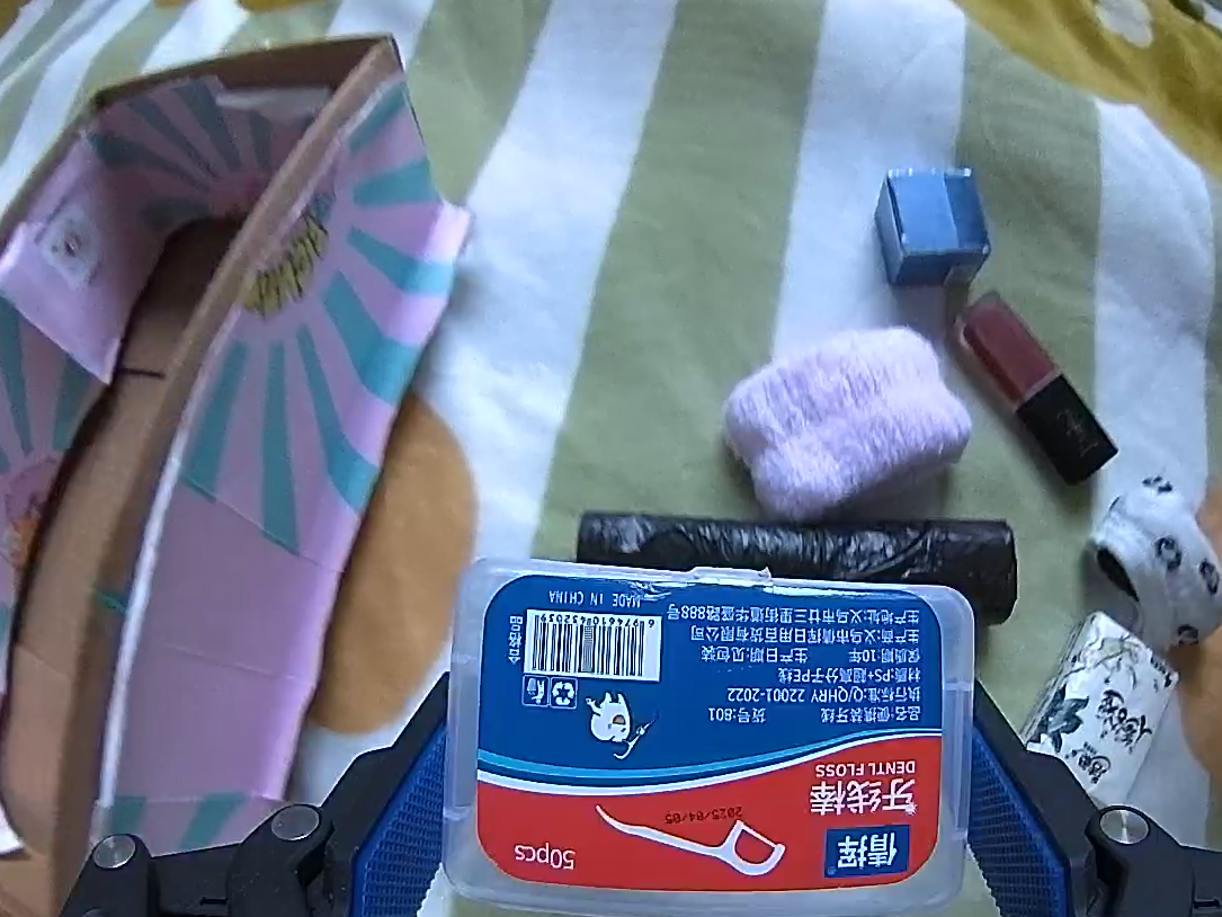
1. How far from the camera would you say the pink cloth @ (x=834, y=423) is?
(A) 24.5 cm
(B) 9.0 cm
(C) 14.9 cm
(A) 24.5 cm
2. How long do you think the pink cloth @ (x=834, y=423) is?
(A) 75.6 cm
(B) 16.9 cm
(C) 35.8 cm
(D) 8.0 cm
(D) 8.0 cm
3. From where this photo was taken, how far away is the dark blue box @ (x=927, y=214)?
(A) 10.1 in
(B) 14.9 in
(A) 10.1 in
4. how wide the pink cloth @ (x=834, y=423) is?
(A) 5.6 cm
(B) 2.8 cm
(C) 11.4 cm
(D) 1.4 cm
(A) 5.6 cm
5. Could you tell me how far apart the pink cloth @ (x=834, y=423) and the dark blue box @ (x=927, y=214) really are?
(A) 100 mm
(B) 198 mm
(A) 100 mm
